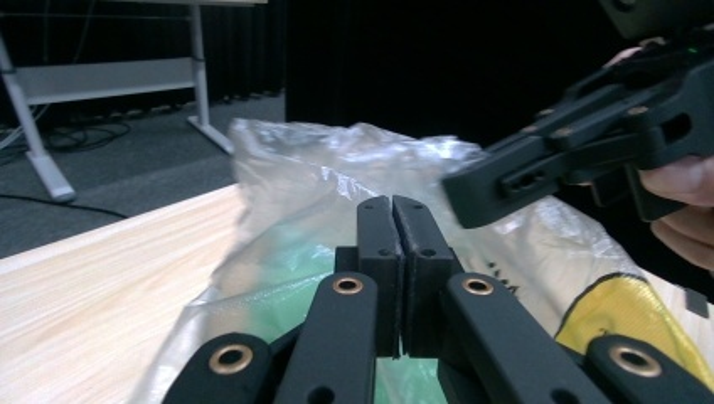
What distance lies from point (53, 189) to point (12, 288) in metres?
1.44

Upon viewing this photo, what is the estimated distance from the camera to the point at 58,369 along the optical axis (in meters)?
0.27

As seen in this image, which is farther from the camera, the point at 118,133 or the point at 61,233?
the point at 118,133

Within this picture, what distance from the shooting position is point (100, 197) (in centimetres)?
147.7

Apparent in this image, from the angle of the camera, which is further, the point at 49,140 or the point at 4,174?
the point at 49,140

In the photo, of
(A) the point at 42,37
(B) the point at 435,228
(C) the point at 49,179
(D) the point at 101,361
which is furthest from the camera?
(A) the point at 42,37

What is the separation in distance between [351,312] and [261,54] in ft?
8.98

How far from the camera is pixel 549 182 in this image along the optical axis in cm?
14.4

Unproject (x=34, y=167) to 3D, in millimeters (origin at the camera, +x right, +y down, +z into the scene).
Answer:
(-1405, -152, 1578)

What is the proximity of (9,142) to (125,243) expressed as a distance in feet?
6.05

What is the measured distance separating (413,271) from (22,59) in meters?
2.33

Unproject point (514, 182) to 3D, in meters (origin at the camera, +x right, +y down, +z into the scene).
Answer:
(0.059, -0.007, 0.137)

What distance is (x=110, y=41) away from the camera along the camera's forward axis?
185.0cm

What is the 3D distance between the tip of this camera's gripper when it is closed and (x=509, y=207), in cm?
5.5

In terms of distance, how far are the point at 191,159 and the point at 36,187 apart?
0.61 m

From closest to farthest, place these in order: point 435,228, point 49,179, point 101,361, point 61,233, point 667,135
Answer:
point 435,228, point 667,135, point 101,361, point 61,233, point 49,179

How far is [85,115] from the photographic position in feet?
6.44

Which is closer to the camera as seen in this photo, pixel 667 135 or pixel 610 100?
pixel 667 135

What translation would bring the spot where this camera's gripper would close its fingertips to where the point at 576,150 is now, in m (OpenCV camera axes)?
(0.073, -0.027, 0.023)

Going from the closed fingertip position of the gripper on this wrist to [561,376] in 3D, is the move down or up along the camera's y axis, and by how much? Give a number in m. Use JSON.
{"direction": "down", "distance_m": 0.016}

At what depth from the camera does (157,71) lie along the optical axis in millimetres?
1787

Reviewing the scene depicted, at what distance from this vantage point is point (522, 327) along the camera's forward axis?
0.196ft

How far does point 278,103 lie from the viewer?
2613mm

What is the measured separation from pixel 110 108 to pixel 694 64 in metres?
2.49

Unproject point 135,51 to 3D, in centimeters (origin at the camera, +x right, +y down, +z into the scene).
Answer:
(-118.8, -81.0, 194.3)

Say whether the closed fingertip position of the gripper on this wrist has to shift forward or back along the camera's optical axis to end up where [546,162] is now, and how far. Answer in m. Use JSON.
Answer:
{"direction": "forward", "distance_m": 0.028}

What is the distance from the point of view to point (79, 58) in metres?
1.80
